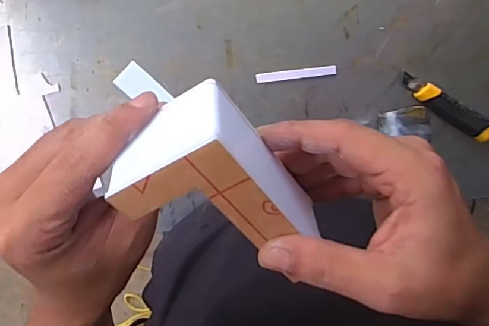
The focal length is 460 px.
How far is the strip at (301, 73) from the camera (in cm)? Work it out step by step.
Opposite edges: (255, 79), (337, 69)
True span ≈ 11.0 cm
Span in the image = √((337 - 255)² + (79 - 69)²) = 83 px
Distance from the camera = focal length × true span / span in the image = 460 × 11.0 / 83 = 61.0 cm
